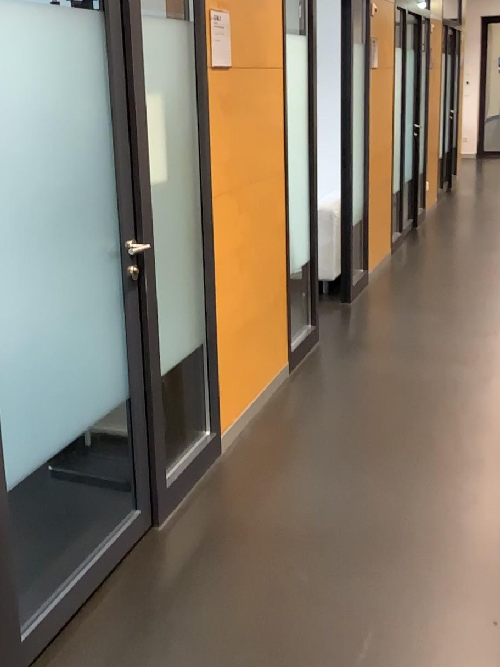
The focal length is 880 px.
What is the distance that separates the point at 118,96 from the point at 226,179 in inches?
39.3

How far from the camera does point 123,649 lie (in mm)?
2458

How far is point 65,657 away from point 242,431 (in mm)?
1708

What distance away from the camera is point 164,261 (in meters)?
3.17

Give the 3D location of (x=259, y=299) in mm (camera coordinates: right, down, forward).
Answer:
(43, -164, 4177)

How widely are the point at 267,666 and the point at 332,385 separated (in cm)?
225

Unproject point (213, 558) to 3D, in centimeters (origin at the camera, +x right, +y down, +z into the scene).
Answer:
(-12, 74, 292)

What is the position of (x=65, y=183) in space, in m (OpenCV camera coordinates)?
(-0.52, -0.42, 2.45)

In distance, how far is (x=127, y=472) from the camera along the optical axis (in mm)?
3464

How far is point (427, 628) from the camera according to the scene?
2541 mm

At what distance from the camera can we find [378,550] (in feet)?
9.65

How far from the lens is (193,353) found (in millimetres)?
3492

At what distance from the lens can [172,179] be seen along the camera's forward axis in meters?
3.19

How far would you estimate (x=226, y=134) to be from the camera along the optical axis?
141 inches

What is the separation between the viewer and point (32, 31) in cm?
221
